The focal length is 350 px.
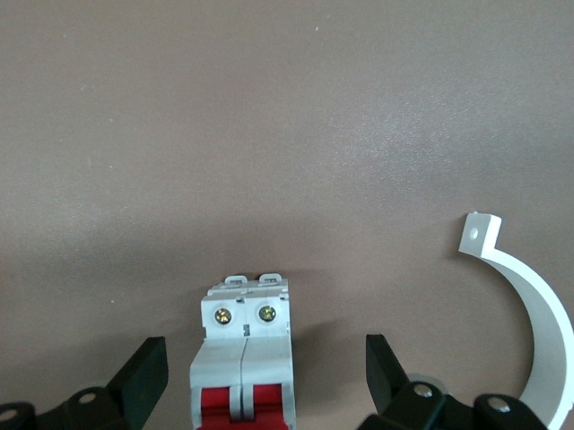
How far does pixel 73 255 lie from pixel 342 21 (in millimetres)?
184

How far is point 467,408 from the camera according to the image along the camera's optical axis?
103 millimetres

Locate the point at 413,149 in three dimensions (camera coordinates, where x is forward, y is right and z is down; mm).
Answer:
(179, 65, -35)

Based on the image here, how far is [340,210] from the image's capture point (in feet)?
0.591

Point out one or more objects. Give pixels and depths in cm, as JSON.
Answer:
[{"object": "circuit breaker", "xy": [243, 359], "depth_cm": 12.4}]

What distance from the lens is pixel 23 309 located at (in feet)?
0.593

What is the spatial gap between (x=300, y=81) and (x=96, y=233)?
0.131 metres

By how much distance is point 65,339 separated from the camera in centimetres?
18.2

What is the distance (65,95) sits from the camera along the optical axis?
17.5 cm

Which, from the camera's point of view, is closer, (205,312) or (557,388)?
(205,312)

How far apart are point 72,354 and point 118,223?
0.075 m

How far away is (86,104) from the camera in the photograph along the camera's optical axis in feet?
0.577

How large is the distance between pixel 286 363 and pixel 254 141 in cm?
10.8

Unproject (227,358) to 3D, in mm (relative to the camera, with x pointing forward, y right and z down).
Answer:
(125, -22, 52)

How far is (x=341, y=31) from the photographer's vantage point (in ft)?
0.577

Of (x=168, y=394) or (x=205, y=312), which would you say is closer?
(x=205, y=312)

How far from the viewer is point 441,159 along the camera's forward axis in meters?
0.180
